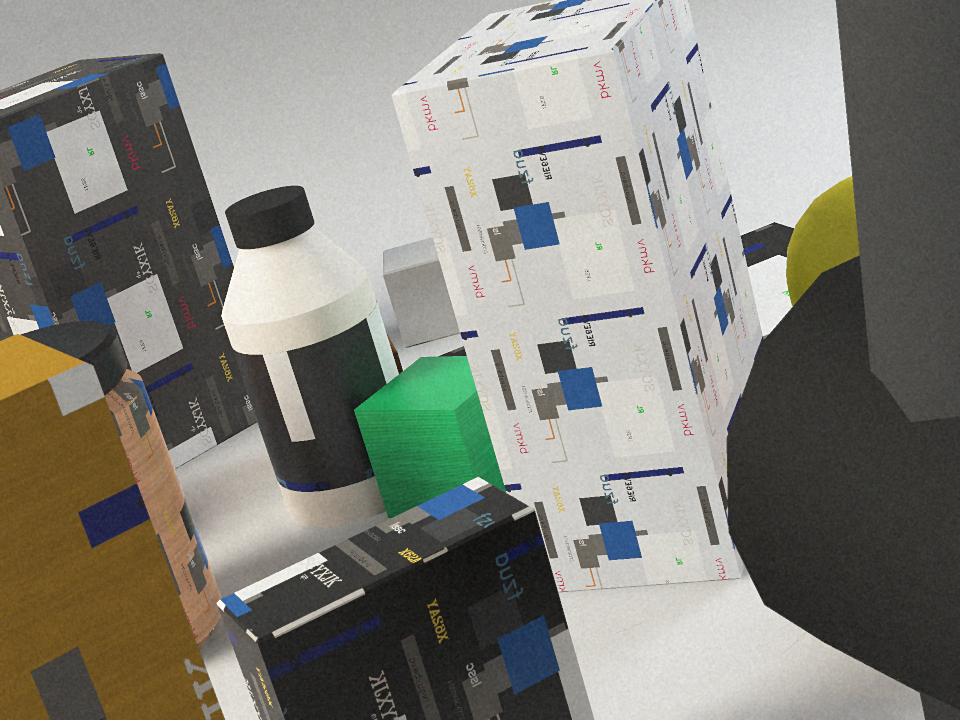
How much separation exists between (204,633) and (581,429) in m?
0.150

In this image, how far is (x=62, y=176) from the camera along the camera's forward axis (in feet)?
2.259

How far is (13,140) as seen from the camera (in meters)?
0.673

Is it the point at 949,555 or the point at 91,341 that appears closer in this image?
the point at 949,555

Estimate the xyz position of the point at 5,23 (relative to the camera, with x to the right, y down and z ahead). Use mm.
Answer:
(-762, -541, 2759)

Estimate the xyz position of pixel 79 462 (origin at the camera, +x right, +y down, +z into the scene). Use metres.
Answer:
(-0.066, 0.017, 0.281)

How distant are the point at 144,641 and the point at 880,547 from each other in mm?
124

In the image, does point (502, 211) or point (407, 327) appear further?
point (407, 327)

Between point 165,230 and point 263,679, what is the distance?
1.206 feet

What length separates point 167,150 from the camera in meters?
0.720

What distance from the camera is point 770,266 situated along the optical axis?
74.3 cm

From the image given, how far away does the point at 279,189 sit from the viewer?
0.633 metres

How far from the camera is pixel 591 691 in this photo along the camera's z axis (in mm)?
490

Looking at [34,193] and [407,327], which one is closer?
[34,193]

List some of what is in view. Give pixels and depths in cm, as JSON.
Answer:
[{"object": "block", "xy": [419, 293], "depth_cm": 79.3}, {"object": "bottle", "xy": [306, 355], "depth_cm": 61.5}]

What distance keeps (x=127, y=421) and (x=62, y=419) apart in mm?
270

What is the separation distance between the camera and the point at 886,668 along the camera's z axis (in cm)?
28.8

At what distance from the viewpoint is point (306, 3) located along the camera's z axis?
2.017 metres
